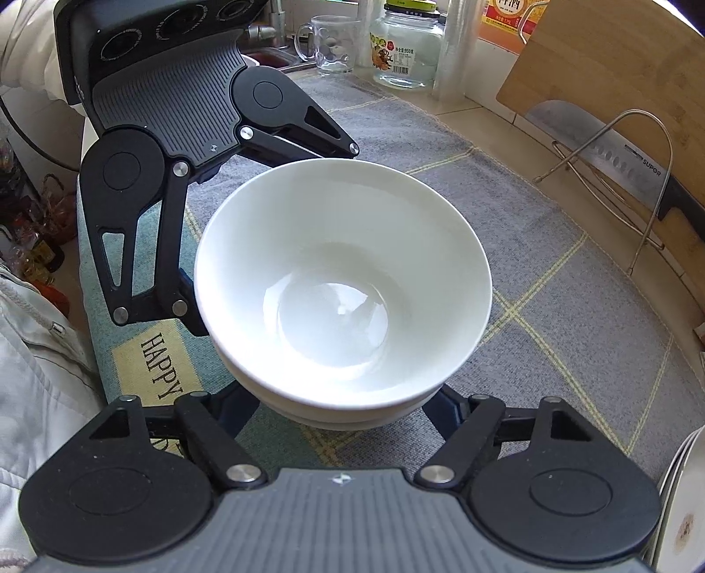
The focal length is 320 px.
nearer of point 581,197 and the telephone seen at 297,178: Not in frame
teal mat position in the image: 146,353
